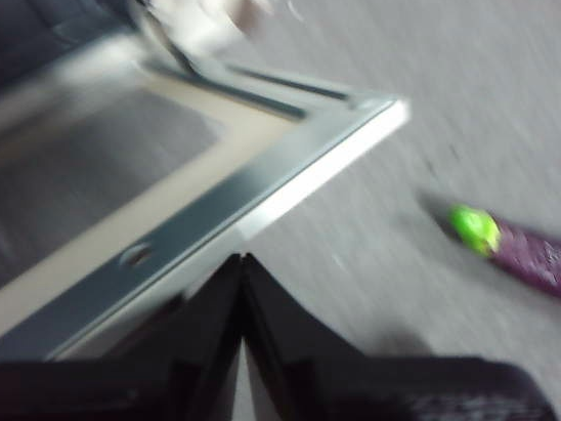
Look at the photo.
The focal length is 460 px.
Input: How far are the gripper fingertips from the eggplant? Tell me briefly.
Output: Close to 285 mm.
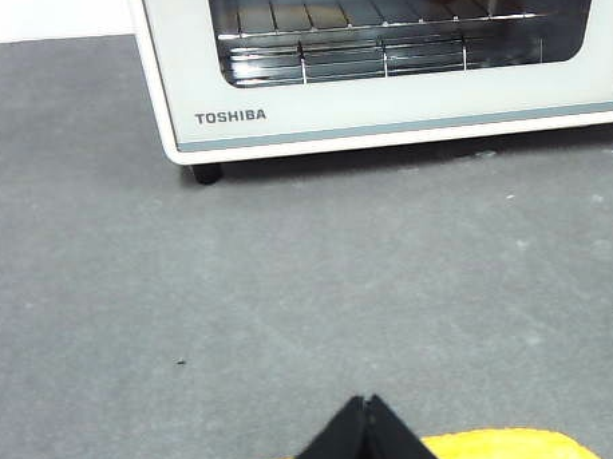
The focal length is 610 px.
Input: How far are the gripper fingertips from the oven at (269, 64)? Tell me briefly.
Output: Close to 291 mm.
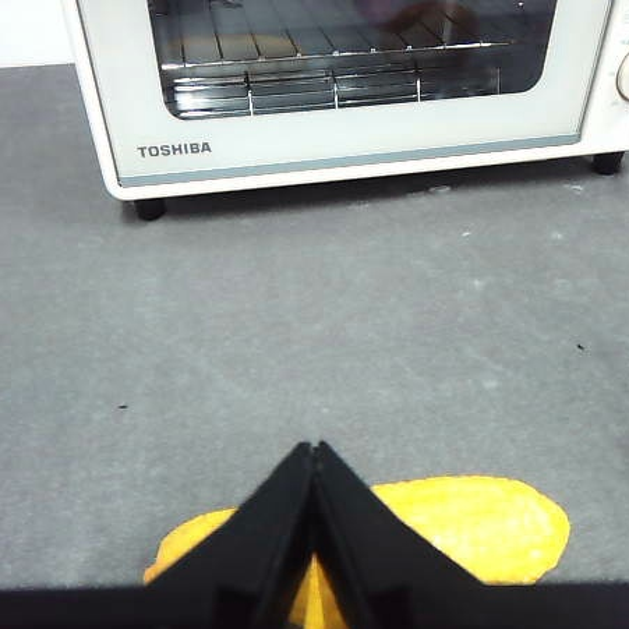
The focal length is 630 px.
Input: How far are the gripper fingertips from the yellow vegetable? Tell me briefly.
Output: Close to 95 mm.
